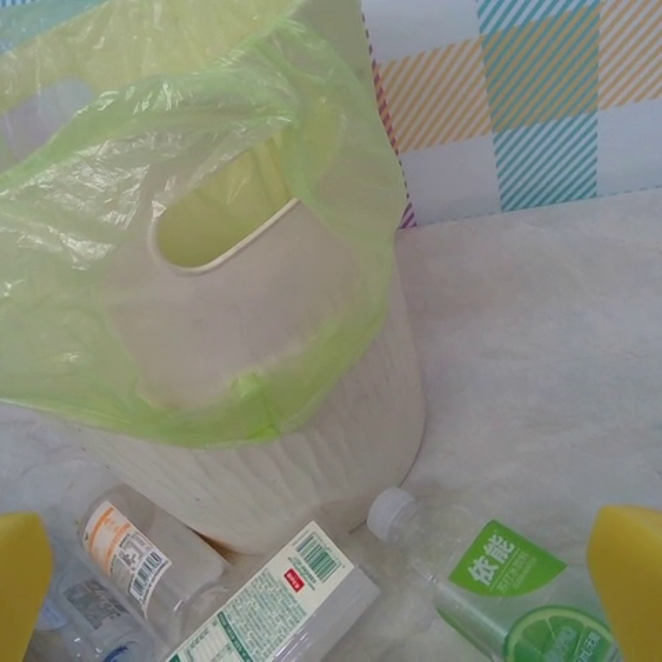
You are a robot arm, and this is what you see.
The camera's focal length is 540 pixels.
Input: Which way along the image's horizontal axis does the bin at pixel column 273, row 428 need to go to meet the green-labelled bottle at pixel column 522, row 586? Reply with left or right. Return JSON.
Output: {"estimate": "right"}
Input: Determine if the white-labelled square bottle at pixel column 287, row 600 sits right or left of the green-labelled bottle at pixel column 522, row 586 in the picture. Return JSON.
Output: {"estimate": "left"}
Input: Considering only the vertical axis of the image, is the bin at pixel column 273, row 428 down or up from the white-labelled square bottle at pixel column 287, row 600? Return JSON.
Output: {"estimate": "up"}
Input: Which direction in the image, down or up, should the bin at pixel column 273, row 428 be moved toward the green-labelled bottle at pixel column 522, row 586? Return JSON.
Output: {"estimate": "down"}
